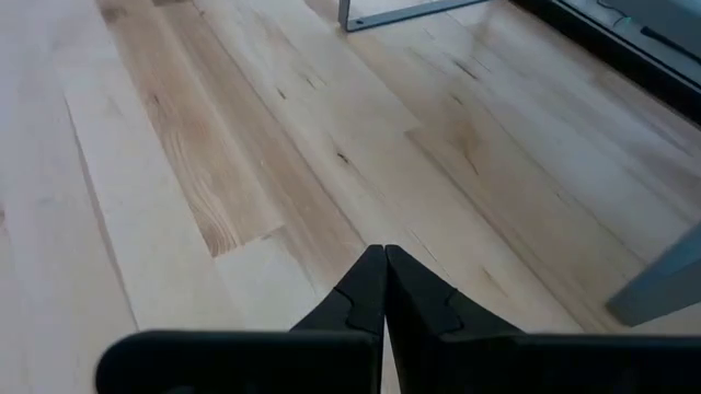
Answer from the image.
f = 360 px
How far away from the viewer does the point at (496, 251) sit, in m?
It's roughly 0.217 m from the lens.
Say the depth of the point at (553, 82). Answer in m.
I'd estimate 0.325 m.
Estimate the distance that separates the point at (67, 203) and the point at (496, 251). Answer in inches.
Around 10.1 in.
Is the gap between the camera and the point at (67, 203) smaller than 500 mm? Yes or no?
yes
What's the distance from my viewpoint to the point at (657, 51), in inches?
Maybe 13.2 in.
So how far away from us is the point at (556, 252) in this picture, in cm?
22.1 cm.
